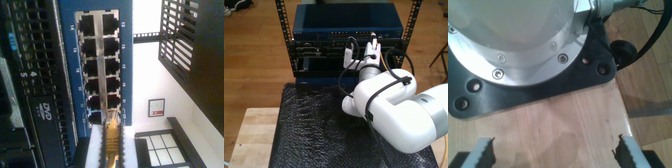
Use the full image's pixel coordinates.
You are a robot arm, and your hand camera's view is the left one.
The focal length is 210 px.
From the camera, how far is the blue switch seen at column 126, row 70? (Unit: centimeters) Roughly is fine.
=> 15 cm.
What's the distance between the DVD drive seen at column 45, row 111 and the blue switch seen at column 126, row 70? (Unit: centimeters) Roughly is fine.
=> 6 cm.
Which one is closer up, the DVD drive seen at column 45, row 111 or the surface at column 175, row 159?
=> The DVD drive seen at column 45, row 111.
I'd like the distance from the camera to the surface at column 187, row 37. (Unit: centimeters) Roughly is fine.
=> 42 cm.
